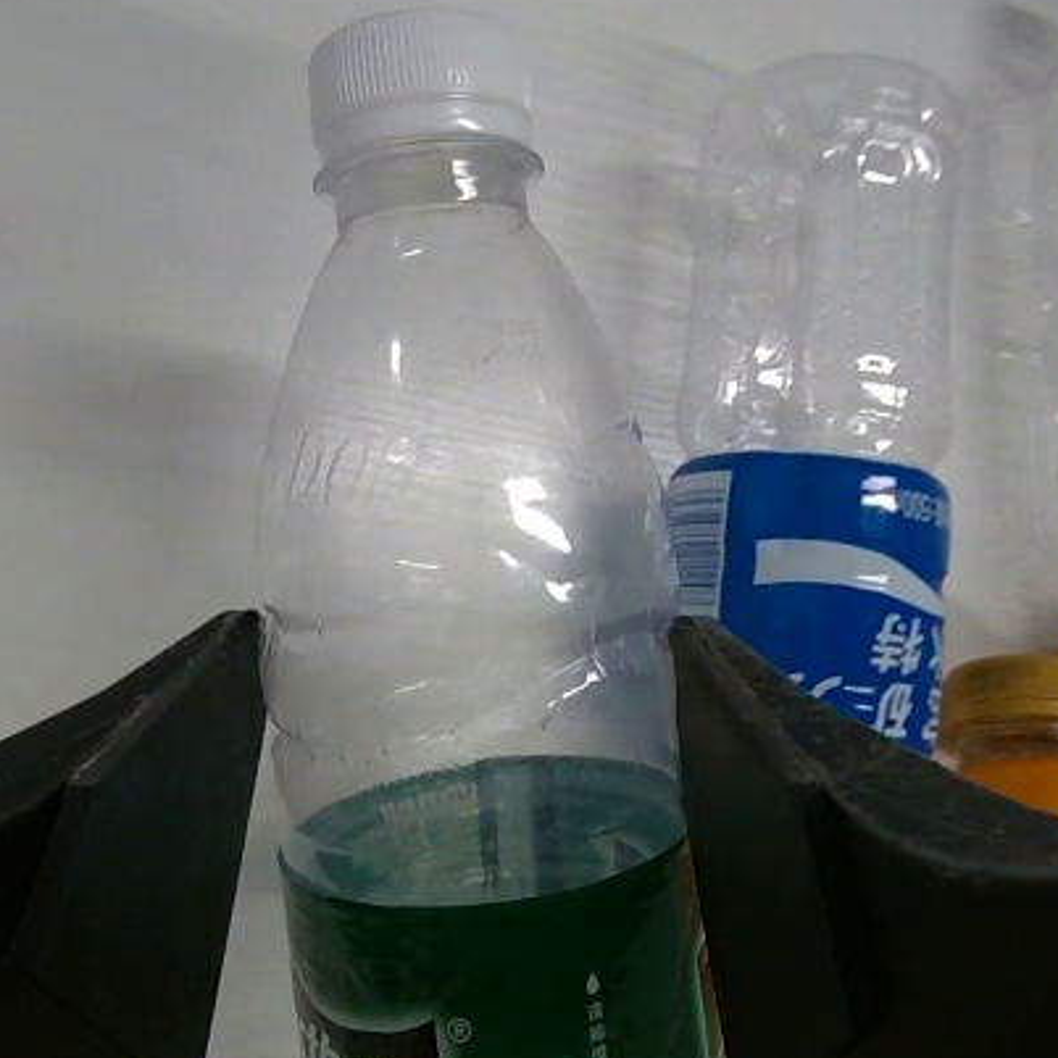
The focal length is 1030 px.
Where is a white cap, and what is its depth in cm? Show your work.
Position in the image: (422, 72)
Opposite edges: (311, 93), (528, 70)
Span in the image = √((528 − 311)² + (93 − 70)²) = 218 px
True span ≈ 3.0 cm
Distance from the camera = focal length × true span ÷ span in the image = 1030 × 3.0 ÷ 218 = 14.2 cm
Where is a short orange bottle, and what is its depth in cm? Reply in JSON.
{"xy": [1030, 719], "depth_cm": 25.8}
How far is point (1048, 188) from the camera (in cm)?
33.1
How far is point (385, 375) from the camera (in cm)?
13.3
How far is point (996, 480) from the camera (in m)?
0.30
